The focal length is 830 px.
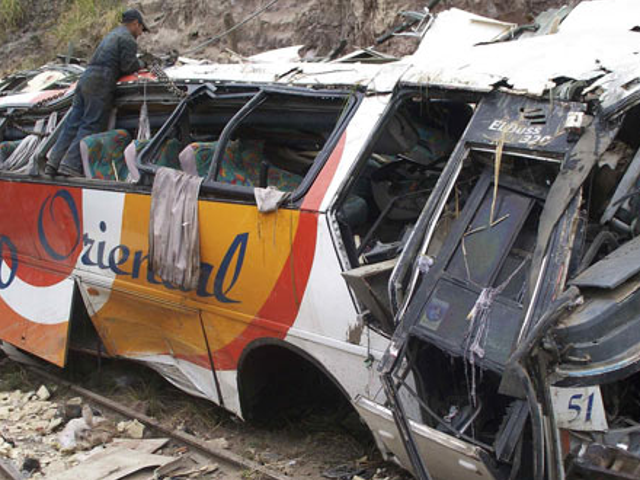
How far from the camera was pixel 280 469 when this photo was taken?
5103 millimetres

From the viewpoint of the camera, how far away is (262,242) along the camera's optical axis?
4.59 m

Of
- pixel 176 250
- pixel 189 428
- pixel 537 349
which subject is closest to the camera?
pixel 537 349

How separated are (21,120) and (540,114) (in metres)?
5.56

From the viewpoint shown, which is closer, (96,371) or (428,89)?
(428,89)

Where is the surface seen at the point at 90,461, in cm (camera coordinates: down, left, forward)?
(141, 145, 535)

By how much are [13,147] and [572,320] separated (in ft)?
18.6

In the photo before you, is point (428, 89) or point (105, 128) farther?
point (105, 128)

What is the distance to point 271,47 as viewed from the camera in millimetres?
12369

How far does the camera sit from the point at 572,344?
3.26 m

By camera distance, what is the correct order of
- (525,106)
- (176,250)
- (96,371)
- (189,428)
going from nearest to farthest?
(525,106) < (176,250) < (189,428) < (96,371)

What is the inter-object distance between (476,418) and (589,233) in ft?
3.46

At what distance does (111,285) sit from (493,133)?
321 cm

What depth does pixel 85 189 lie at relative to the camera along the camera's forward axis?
6027 millimetres

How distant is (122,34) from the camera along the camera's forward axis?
685 cm

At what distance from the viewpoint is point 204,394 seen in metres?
5.52

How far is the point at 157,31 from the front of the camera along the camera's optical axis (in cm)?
1456

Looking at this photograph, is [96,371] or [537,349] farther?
[96,371]

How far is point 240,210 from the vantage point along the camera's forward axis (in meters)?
4.70

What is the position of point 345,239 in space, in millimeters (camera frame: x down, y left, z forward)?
(-4, -130, 4225)

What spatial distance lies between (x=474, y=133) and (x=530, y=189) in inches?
15.1

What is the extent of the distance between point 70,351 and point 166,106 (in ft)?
9.05

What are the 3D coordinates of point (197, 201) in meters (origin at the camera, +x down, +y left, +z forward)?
(-0.23, 0.72, 4.95)
